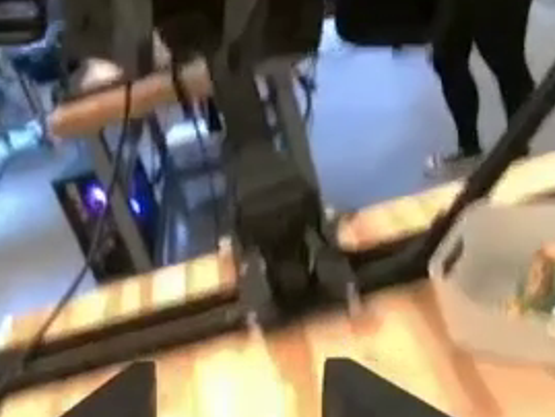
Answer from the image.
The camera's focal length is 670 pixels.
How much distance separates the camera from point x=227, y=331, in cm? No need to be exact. 73 cm.
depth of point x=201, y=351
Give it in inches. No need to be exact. 28 in.
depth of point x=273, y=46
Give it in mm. 223 mm.
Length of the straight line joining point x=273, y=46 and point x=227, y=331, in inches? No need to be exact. 21 in.
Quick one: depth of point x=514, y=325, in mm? 566 mm.
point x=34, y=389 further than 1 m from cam No.
